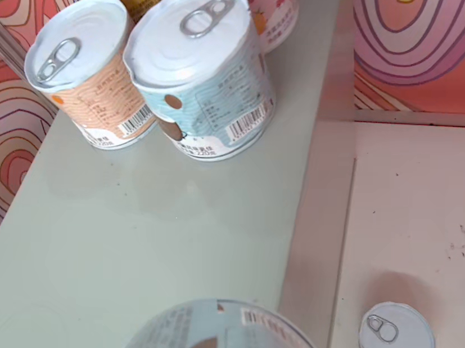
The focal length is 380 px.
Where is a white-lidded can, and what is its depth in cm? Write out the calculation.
Location: (193, 56)
Edges: (141, 91), (261, 56)
Size in pixels = √((261 - 141)² + (91 - 56)²) = 125 px
Physical size ≈ 6.7 cm
Distance = focal length × physical size / size in pixels = 380 × 6.7 / 125 = 20.4 cm
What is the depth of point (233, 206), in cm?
21.9
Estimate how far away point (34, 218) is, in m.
0.269
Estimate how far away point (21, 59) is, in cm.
83.4
